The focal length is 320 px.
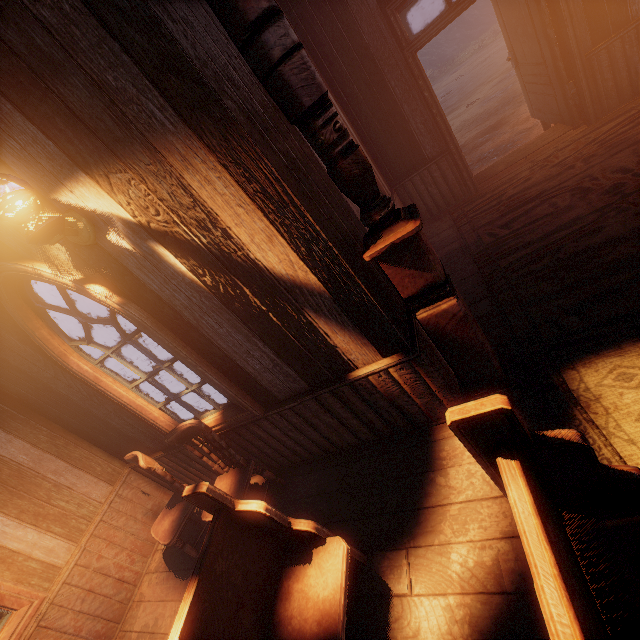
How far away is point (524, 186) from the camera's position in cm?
445

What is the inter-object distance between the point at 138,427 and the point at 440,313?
3.37 meters

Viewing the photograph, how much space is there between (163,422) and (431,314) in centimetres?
282

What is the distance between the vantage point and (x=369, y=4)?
411 centimetres

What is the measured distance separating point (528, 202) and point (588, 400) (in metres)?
2.99

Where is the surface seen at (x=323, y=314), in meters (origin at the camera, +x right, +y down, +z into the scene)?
(0.02, -0.04, 2.22)

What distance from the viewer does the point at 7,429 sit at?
339 centimetres

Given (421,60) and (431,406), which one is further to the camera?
(421,60)

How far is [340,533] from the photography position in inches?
103

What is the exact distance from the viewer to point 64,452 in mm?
3686

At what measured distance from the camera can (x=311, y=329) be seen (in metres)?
2.32

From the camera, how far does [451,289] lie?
6.82ft

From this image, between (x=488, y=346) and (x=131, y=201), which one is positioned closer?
(x=131, y=201)

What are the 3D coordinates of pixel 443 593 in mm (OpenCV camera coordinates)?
(744, 1648, 1928)

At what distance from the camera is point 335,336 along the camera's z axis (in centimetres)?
233

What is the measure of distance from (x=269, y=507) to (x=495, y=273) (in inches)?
127

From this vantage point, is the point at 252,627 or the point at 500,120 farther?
the point at 500,120

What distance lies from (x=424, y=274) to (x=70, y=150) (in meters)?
2.13

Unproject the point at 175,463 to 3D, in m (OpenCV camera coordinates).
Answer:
(-1.74, 1.73, 3.86)

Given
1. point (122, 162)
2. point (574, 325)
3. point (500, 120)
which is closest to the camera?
point (122, 162)

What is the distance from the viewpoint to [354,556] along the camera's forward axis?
223cm

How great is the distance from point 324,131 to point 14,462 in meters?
4.37

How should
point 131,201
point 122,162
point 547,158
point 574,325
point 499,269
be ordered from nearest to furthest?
point 122,162, point 131,201, point 574,325, point 499,269, point 547,158
